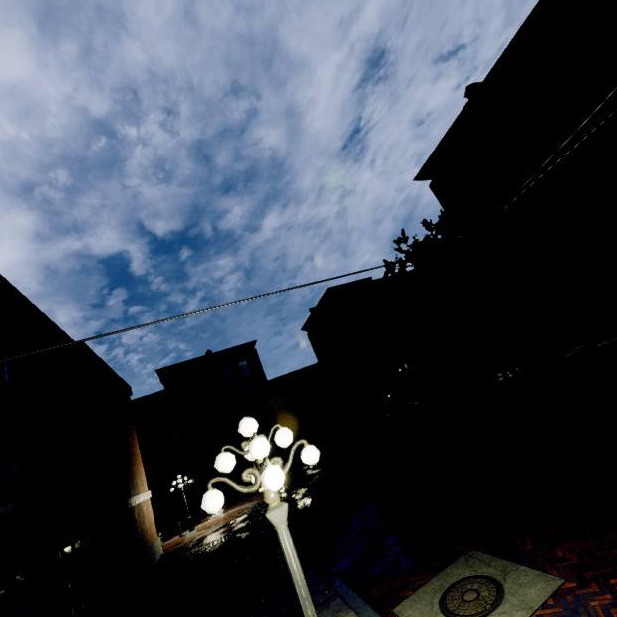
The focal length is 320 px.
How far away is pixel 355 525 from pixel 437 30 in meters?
102

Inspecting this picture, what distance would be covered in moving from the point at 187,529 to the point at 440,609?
82.9ft

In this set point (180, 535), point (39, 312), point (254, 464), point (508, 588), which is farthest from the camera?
point (180, 535)

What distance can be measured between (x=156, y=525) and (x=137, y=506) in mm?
15546

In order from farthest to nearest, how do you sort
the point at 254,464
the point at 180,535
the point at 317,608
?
the point at 180,535, the point at 317,608, the point at 254,464

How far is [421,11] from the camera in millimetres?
74844

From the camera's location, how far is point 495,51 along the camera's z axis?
233 ft

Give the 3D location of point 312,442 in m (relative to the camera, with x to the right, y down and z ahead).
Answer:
(0.48, 15.33, 36.39)

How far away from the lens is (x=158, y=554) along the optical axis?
18.0 meters

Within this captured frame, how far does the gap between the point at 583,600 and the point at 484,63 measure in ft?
324

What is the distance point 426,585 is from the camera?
5930mm

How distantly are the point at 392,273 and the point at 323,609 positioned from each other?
1391 centimetres

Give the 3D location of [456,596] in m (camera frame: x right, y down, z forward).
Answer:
(2.47, 4.83, 5.32)

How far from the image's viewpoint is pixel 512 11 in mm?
65755

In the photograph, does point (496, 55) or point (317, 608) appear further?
point (496, 55)

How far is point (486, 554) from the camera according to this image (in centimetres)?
605

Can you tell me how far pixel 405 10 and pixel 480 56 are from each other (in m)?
21.5

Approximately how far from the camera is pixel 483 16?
6909cm

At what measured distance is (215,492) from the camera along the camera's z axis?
12.0 ft

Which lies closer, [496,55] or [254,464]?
[254,464]

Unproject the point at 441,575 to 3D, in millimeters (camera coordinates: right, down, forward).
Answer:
(2515, 5074, 6026)

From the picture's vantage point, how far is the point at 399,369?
1023 inches
